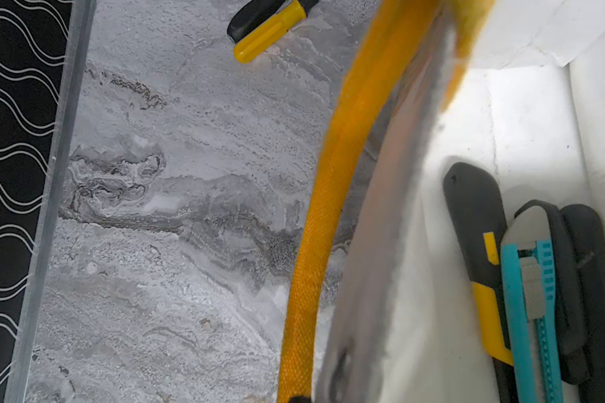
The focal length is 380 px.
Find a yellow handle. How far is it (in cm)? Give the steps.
Pixel: (275, 27)
Opposite edges: (236, 58), (302, 6)
Span in pixels = √((302 - 236)² + (58 - 6)²) = 84 px
Actual span ≈ 7.5 cm
Distance from the camera = focal length × actual span / span in pixels = 380 × 7.5 / 84 = 33.9 cm
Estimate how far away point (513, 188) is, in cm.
28.2
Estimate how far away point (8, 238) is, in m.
0.377
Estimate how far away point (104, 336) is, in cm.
33.7
